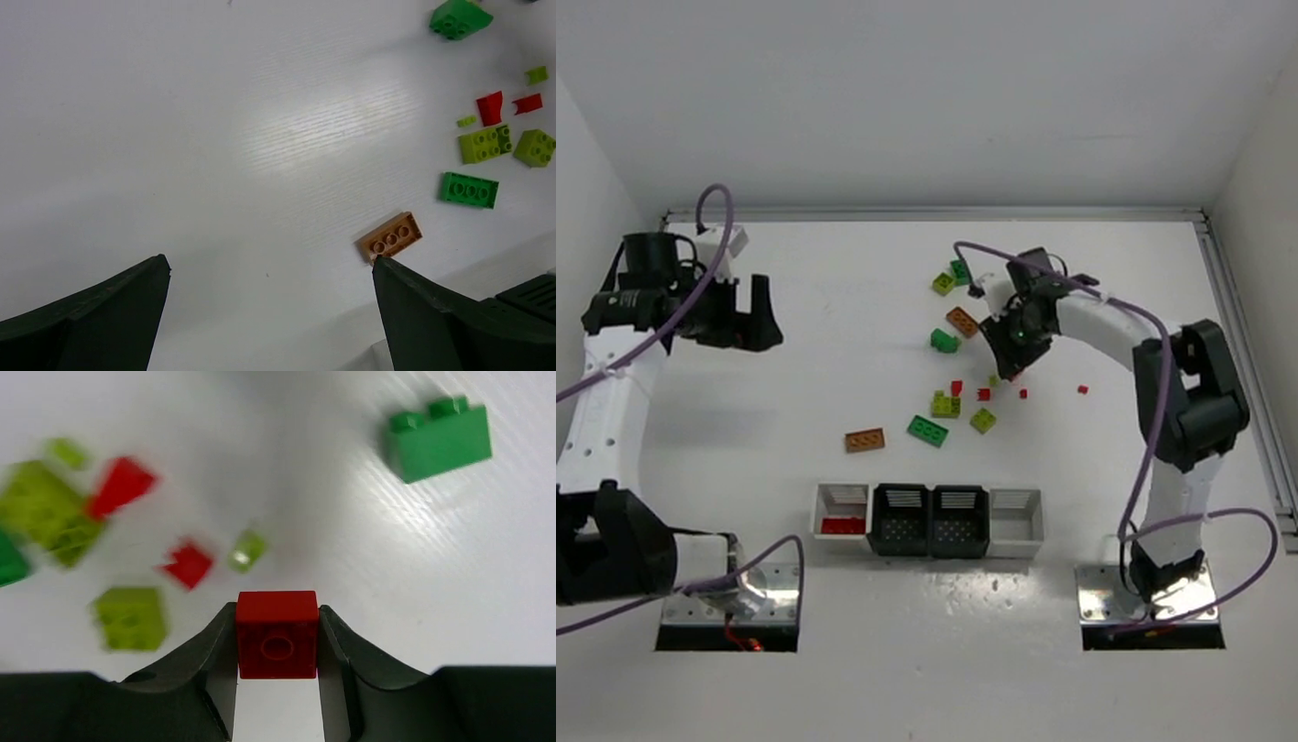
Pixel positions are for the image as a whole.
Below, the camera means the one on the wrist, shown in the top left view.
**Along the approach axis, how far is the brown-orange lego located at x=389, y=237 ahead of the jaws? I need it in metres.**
Along the gripper's pointing direction, the brown-orange lego located at x=389, y=237 lies ahead of the fingertips by 0.148 metres.

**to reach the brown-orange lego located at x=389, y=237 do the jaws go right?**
Yes

